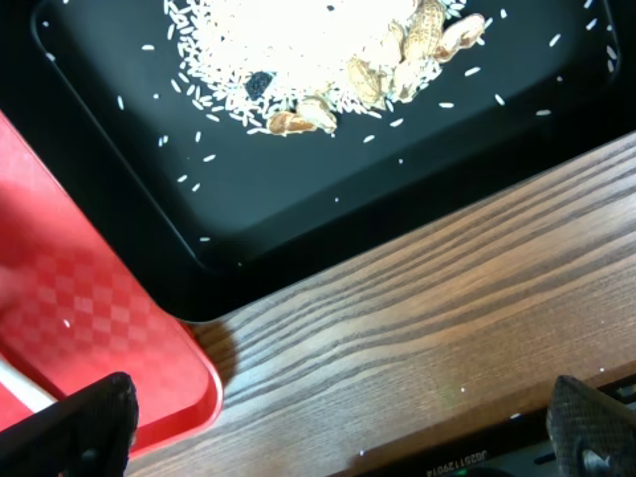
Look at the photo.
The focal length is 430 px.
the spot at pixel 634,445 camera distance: 6.5 cm
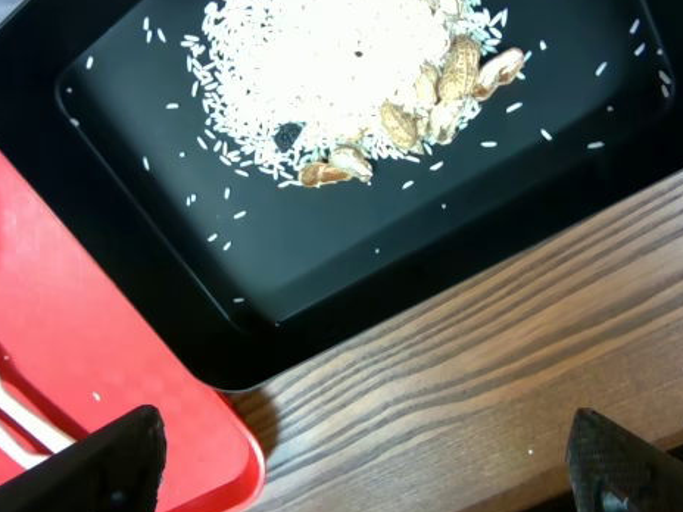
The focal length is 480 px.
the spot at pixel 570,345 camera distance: 25.2 cm
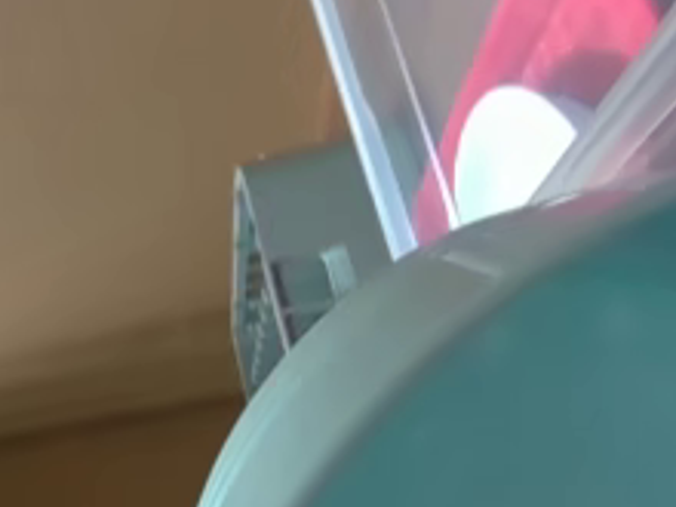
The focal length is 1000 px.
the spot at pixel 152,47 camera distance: 69.1 cm
